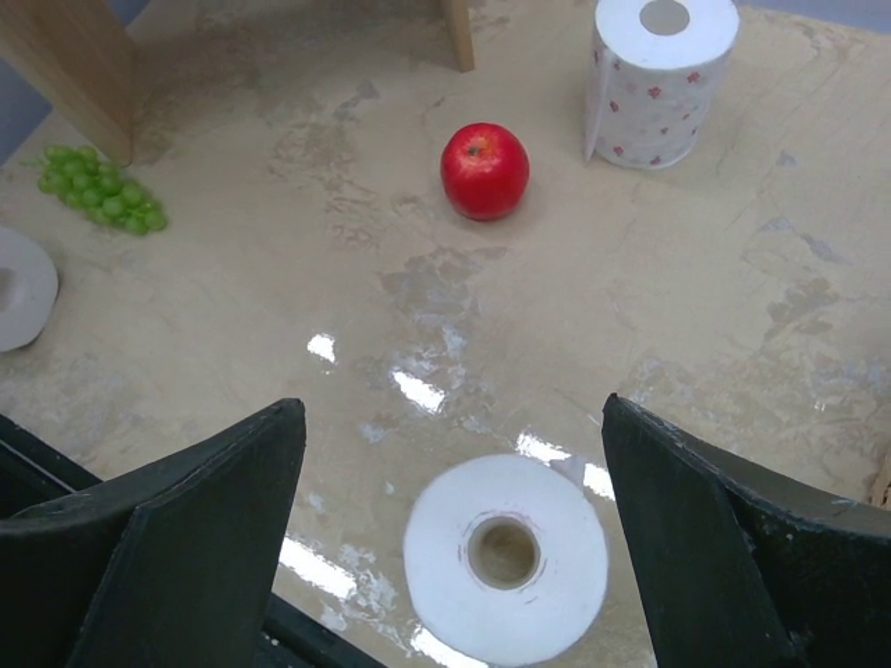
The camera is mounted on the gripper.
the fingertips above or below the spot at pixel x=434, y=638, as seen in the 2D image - Above.
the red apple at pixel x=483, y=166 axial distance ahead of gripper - 31 centimeters.
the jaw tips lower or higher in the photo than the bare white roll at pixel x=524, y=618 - Higher.
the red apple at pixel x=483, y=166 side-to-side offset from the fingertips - Right: 2 centimeters.
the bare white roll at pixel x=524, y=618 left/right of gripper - Right.
